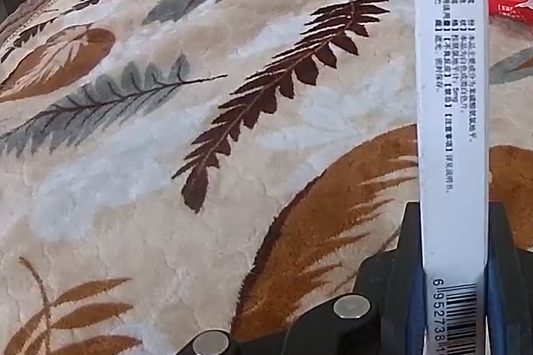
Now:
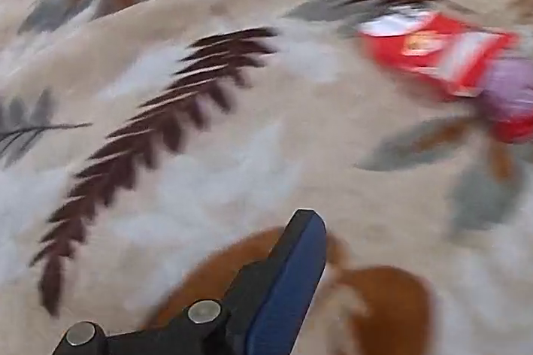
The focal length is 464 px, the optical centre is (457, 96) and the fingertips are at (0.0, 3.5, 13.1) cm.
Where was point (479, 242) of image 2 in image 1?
out of view
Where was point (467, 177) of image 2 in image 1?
out of view
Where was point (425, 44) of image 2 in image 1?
out of view
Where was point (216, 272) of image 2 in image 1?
[357, 159]
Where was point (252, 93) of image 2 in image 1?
[375, 40]
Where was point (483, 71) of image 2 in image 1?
out of view
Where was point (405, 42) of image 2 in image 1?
out of view
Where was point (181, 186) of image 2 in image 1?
[319, 107]
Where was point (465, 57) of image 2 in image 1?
out of view
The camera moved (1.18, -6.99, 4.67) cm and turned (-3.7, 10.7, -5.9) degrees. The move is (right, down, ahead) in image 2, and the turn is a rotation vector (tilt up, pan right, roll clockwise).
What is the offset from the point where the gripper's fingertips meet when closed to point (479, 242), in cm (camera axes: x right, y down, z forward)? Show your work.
In image 1: out of view, so can't triangulate
Depth: about 23.1 cm
Right of the camera: about 1.1 cm
Down from the camera: about 7.5 cm
From the fingertips = (right, down, depth) - fingertips = (1.1, 7.5, 23.1) - (0.0, 3.5, 13.1) = (1.1, 4.0, 10.0) cm
Between the fingers? no
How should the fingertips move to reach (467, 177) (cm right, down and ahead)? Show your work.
In image 1: out of view, so can't triangulate
Depth: about 26.3 cm
Right of the camera = (x - centre x) * depth / focal length = (467 - 457) * 26.3 / 464 = 0.6 cm
Down from the camera = (y - centre y) * depth / focal length = (177 - 96) * 26.3 / 464 = 4.6 cm
From the fingertips = (right, down, depth) - fingertips = (0.6, 4.6, 26.3) - (0.0, 3.5, 13.1) = (0.6, 1.1, 13.2) cm
Between the fingers? no
